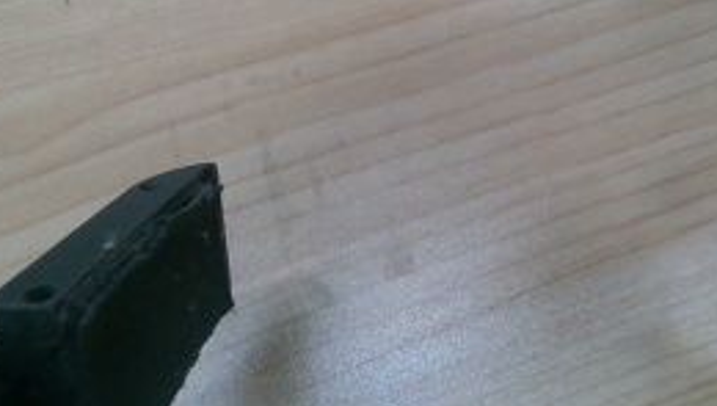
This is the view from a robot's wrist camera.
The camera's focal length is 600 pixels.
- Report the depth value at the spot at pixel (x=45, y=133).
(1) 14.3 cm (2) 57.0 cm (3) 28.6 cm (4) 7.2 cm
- (1)
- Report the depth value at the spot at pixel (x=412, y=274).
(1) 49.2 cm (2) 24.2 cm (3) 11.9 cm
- (3)
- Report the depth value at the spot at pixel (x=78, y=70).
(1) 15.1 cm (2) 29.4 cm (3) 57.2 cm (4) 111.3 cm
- (1)
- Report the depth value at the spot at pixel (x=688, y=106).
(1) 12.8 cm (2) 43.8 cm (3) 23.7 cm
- (1)
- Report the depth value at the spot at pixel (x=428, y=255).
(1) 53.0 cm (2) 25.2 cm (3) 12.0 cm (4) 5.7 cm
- (3)
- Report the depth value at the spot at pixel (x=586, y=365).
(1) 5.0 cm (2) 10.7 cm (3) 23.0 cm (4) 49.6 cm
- (2)
